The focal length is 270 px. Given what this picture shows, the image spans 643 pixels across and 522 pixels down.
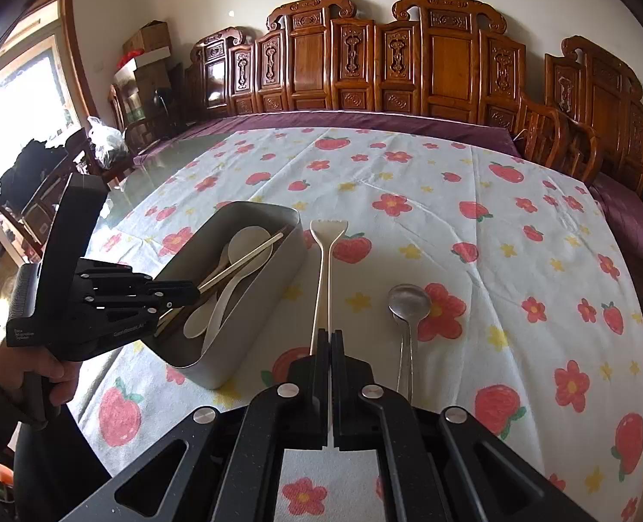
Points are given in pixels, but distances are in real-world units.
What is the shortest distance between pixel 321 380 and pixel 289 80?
1513mm

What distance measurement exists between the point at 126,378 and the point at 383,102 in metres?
1.320

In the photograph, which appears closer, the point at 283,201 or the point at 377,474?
the point at 377,474

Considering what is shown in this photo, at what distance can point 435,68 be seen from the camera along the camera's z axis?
2.831 feet

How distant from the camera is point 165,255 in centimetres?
36.3

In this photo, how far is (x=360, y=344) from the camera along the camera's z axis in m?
0.229

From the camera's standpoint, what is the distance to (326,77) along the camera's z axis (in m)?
1.104

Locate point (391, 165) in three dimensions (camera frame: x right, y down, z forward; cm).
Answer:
(12.5, -17.6, 45.2)

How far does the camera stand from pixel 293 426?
0.221 feet

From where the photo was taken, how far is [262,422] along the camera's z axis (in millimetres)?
64

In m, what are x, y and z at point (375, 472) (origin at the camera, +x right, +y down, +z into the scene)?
(0.040, 0.158, 0.149)

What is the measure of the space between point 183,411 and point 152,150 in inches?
64.03

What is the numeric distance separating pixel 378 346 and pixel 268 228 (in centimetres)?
19.2

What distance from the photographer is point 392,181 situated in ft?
1.349

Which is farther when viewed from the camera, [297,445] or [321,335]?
[321,335]

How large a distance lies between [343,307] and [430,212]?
0.633 feet

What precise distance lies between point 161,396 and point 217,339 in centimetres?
11.2

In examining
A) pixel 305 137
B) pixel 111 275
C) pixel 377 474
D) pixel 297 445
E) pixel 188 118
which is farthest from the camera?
pixel 188 118

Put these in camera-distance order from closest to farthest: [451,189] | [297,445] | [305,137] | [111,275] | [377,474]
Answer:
[297,445] → [377,474] → [111,275] → [451,189] → [305,137]

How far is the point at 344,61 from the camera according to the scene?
1.023 meters

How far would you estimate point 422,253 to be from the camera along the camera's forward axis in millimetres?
296

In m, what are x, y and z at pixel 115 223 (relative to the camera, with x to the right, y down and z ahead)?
(-0.498, -0.098, 0.496)

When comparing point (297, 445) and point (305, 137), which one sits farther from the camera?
point (305, 137)
